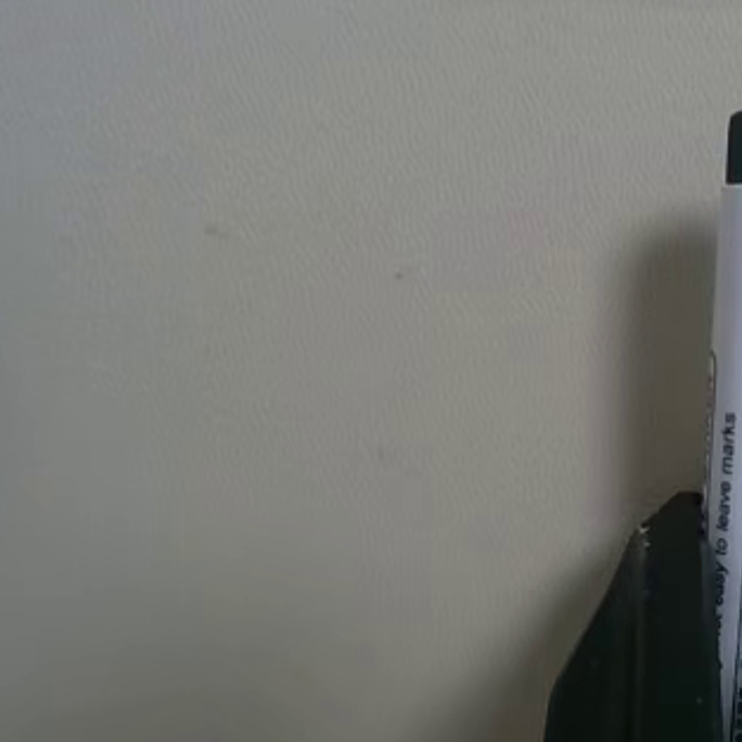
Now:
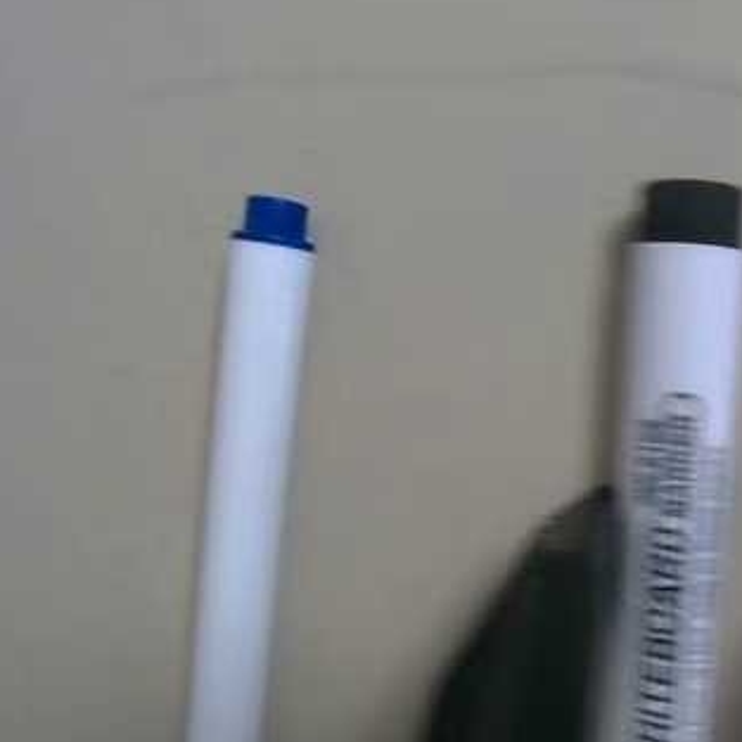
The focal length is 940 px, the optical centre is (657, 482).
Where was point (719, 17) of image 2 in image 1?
out of view
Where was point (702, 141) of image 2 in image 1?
out of view
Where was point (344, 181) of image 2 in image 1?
[645, 102]
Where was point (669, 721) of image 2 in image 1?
out of view
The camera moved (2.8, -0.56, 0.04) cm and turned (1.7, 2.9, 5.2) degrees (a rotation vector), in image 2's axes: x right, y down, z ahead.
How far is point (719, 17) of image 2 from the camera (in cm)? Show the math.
Same point in image 1: out of view, so can't triangulate
Estimated depth ≈ 12.1 cm
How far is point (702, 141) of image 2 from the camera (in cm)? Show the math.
Same point in image 1: out of view, so can't triangulate
Estimated depth ≈ 12.3 cm
